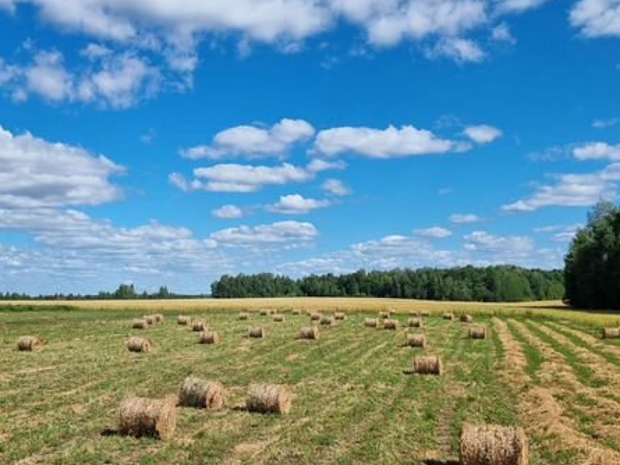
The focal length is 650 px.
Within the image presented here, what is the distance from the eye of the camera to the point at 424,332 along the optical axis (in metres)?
50.0

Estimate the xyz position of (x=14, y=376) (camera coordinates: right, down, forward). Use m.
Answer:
(-11.27, 5.53, 23.74)

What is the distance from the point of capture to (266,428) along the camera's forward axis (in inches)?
628

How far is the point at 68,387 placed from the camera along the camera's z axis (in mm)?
21405

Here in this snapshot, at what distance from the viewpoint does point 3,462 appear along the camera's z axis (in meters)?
12.3

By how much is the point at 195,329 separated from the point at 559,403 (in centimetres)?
3298

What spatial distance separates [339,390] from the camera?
71.4ft

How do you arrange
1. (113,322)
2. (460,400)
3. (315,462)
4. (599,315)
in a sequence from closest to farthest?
(315,462) < (460,400) < (113,322) < (599,315)

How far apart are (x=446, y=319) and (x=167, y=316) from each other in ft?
95.8

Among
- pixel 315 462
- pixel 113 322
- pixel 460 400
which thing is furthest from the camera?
pixel 113 322

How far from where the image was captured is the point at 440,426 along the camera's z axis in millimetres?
16826

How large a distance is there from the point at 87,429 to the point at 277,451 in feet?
16.6

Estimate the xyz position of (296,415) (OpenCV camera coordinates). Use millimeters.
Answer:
(-391, 4965, 17510)

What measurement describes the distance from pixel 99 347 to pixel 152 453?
23141 millimetres

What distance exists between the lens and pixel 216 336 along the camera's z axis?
1510 inches

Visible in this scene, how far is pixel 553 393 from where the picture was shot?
22.4m

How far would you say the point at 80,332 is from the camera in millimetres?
46420

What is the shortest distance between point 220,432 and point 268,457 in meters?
2.52

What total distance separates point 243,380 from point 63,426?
358 inches

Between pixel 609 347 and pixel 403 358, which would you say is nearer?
pixel 403 358

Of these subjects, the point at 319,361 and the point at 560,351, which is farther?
the point at 560,351

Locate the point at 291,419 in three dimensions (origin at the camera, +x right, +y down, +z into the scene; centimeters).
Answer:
(-49, 492, 1695)

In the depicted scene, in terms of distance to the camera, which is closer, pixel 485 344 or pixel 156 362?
pixel 156 362
